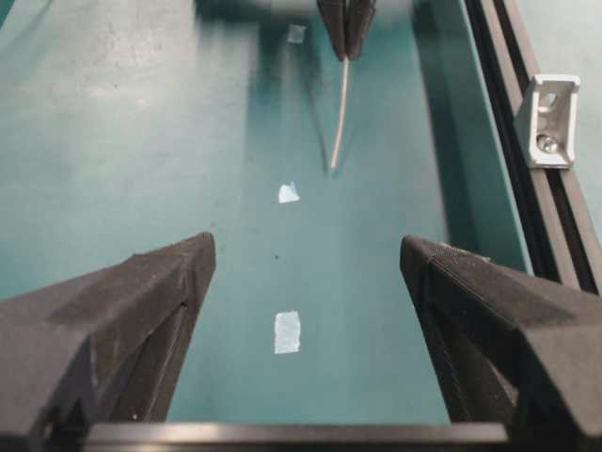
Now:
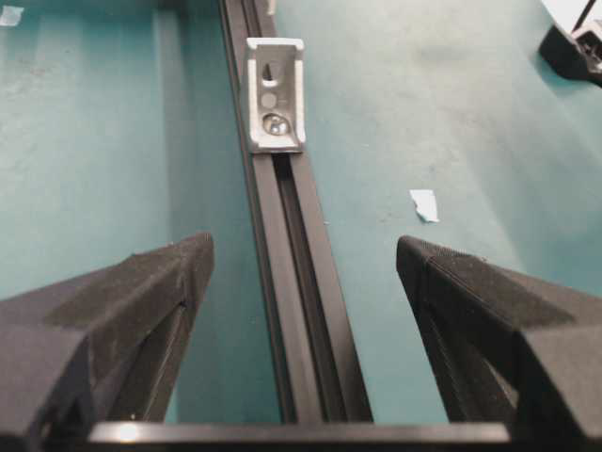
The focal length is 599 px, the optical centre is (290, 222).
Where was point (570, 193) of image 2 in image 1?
out of view
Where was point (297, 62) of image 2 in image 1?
[573, 95]
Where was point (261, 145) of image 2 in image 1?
[538, 161]
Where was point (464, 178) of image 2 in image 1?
out of view
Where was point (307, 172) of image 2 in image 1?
[575, 186]
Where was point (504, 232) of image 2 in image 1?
out of view
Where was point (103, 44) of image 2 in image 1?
[372, 59]
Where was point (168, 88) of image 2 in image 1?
[429, 100]
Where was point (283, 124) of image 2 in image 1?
[554, 144]
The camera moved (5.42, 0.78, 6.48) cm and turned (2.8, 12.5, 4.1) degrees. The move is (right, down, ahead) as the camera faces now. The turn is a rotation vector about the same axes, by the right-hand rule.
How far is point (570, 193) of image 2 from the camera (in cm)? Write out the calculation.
Same point in image 1: out of view, so can't triangulate
Estimated depth ≈ 26.9 cm
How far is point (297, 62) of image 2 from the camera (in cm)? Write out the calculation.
Same point in image 1: (573, 95)
Lens distortion: small
Without the rotation = (573, 95) rotated by (-2.8, -12.5, -4.1) degrees = (416, 119)
Disparity in x = 416 - 297 = 119 px
Pixels from centre = 416 - 290 = 126 px
Depth = (focal length · move right - pixels from centre · move ahead) / disparity = (599 · 5.42 - 126 · 6.48) / 119 = (3246.58 - 816.48) / 119 = 2430.1 / 119 = 20.4 cm
